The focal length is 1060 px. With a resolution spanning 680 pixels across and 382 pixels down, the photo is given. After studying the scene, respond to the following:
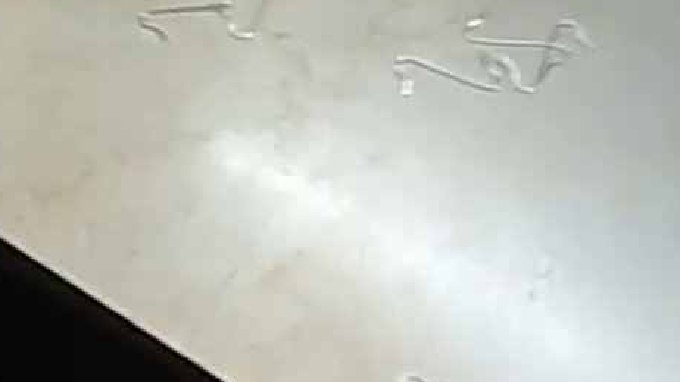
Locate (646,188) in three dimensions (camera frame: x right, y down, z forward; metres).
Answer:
(0.098, -0.002, 0.365)

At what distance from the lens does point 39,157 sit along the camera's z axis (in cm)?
35.5

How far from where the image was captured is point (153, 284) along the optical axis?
13.28 inches

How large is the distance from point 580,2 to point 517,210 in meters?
0.09

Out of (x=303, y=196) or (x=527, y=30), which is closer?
(x=303, y=196)

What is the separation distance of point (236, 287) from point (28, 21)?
0.430ft

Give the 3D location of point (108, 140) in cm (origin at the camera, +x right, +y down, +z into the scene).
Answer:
(-8.1, -1.7, 36.2)

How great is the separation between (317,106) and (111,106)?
2.87 inches

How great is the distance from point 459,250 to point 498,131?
0.05 metres

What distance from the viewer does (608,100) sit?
14.95 inches

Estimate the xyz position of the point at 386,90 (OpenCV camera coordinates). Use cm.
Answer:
(1.6, -3.6, 37.6)

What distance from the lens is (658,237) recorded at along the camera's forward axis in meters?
0.36

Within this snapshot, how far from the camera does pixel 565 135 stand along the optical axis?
1.220ft

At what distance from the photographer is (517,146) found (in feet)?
1.21

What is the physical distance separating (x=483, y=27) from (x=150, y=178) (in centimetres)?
13.2

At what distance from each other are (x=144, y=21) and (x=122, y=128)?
0.146 feet

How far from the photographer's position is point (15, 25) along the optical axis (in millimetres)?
379

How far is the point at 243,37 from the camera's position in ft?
1.25

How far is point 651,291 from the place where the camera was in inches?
13.76
